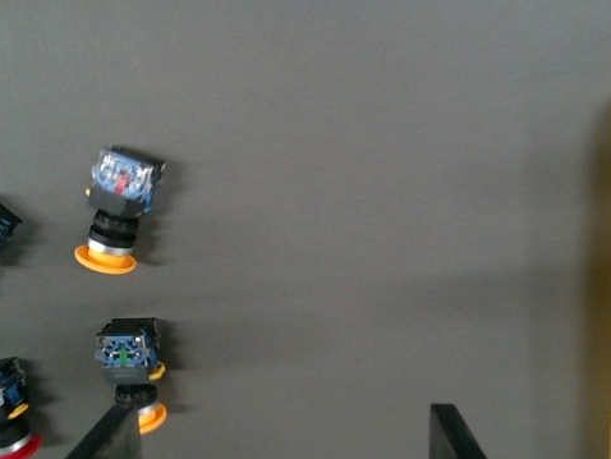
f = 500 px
Can you tell if the spot at 609,73 is more than 0.1 meters away from the camera?
yes

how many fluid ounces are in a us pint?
there are 16 us fluid ounces in a us pint.

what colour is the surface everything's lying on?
grey

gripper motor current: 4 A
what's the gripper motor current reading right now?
4 A

What depth would a depth sensor at the camera report for the point at pixel 122,182?
Its depth is about 0.31 meters.

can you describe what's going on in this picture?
a few small gadget-like objects with blue and black boxy bodies and round colourful ends are lying on a plain grey surface, mostly over on the left. the dark tips of the gripper poke in at the bottom, and there's a blurry brownish-yellow strip along the right edge.

